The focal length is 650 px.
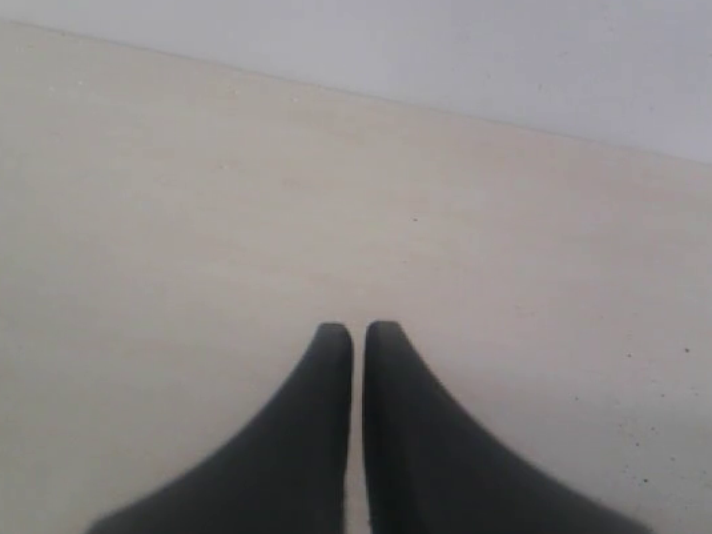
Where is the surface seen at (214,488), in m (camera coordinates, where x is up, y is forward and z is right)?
(-0.023, 0.072, -0.015)

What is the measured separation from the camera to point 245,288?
404 mm

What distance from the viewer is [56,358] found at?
33.8cm

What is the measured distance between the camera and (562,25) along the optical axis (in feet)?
1.986

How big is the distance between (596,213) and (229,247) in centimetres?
31.3

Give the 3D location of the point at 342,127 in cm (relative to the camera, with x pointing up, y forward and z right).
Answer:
(13.0, 60.3, -1.2)

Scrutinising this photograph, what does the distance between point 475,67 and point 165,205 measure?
34.8cm

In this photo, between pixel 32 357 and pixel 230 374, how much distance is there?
0.098 meters

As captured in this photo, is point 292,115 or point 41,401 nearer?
point 41,401

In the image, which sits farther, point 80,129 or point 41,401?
point 80,129

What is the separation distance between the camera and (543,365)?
39.3 cm

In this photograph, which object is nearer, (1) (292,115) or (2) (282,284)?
(2) (282,284)

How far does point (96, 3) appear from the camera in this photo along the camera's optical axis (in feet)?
2.120

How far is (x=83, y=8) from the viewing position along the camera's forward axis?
2.139ft

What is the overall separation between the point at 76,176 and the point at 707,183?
22.38 inches

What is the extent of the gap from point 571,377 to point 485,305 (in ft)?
0.231

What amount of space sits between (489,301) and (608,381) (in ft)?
0.283

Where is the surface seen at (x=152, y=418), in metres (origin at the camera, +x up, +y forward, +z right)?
(-0.071, 0.319, -0.096)

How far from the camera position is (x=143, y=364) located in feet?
1.128

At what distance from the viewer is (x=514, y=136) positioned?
0.651 meters

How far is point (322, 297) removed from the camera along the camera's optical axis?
1.338ft
